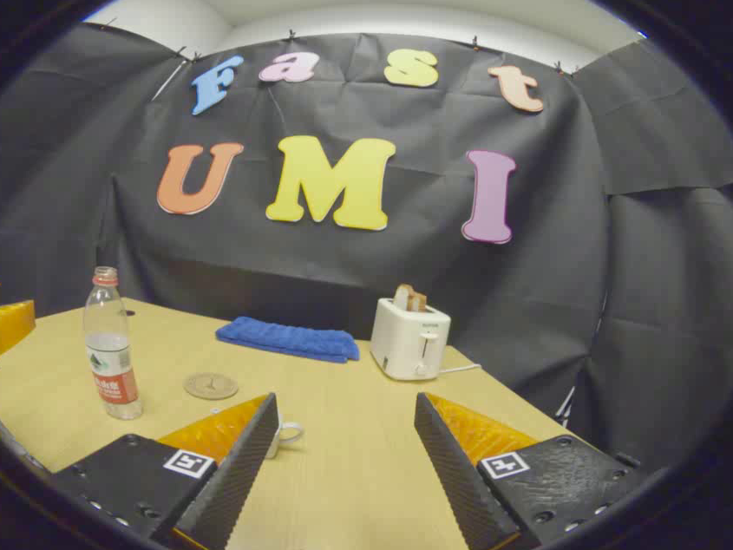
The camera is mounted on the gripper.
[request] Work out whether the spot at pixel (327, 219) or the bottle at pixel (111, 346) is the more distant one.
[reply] the spot at pixel (327, 219)
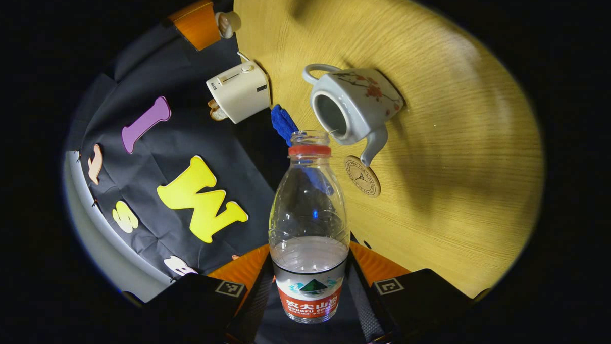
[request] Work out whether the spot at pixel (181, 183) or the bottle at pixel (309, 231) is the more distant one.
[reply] the spot at pixel (181, 183)
